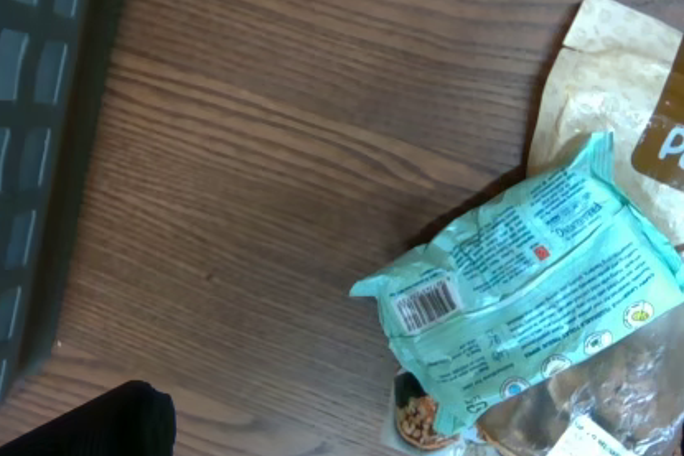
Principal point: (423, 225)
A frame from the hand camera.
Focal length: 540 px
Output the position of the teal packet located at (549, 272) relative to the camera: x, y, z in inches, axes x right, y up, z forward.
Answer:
(2.0, -0.7, 8.4)
